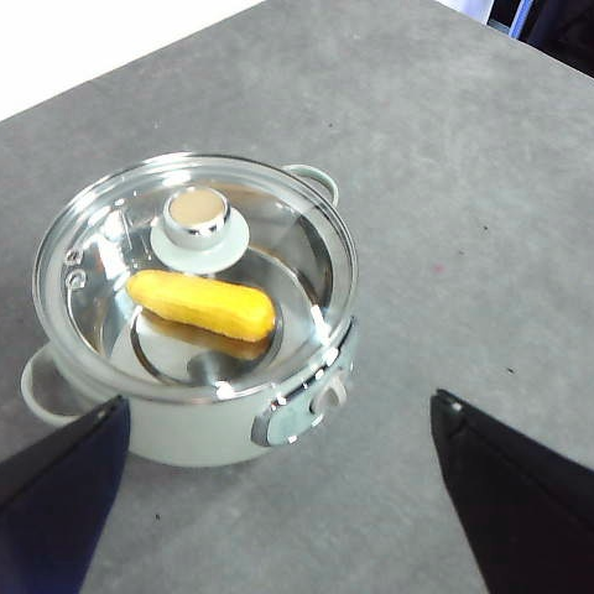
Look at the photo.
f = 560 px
the lid camera range - 0.380 m.
closest to end effector among the yellow corn and the pot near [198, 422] - The pot.
sideways offset of the lid from fingertips - 0.055 m to the left.
